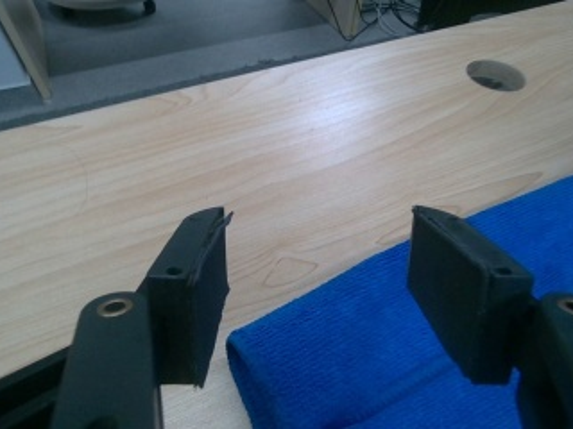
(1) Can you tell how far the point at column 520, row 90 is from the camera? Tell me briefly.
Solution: About 324 mm.
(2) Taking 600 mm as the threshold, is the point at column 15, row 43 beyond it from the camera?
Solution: Yes
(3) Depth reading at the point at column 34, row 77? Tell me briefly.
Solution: Depth: 1170 mm.
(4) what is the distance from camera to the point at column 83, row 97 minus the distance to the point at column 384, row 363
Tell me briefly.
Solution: The point at column 83, row 97 sits 1072 mm further back.
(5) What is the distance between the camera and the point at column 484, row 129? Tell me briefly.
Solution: It's about 288 mm away.
